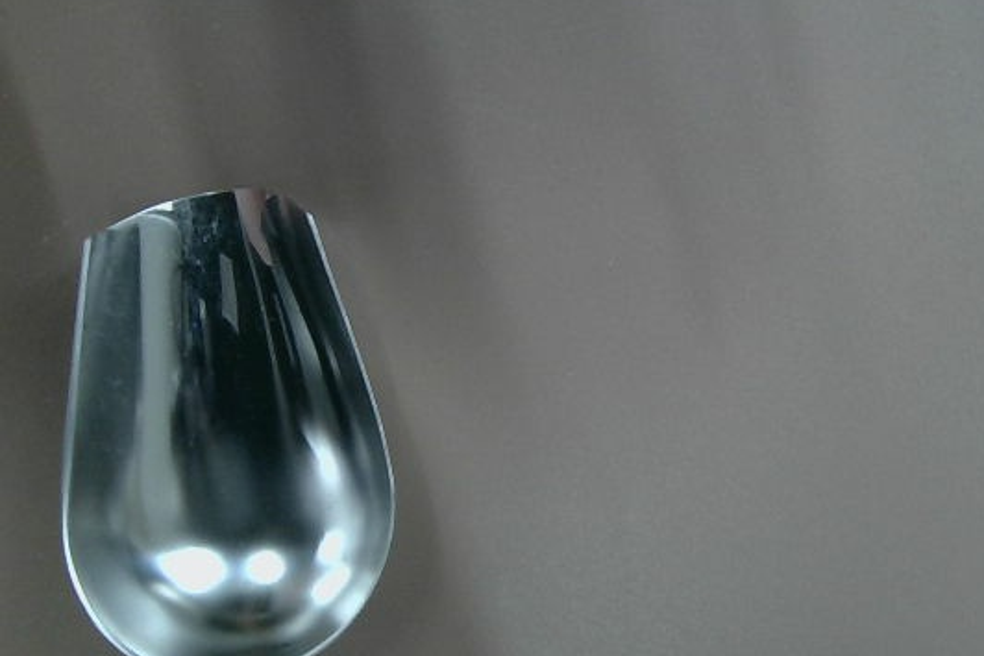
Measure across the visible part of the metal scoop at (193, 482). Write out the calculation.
Real size: about 9.4 cm
Opposite edges: (65, 482), (393, 482)
Size in the image = 393 - 65 = 328 px
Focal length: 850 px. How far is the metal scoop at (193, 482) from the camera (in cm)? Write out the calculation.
Distance from the camera = focal length * real size / size in the image = 850 * 9.4 / 328 = 24.4 cm
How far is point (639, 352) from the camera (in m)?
0.288
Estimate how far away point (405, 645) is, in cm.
29.4
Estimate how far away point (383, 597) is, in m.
0.293
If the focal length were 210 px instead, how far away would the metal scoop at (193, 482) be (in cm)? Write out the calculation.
Distance from the camera = focal length * real size / size in the image = 210 * 9.4 / 328 = 6.0 cm
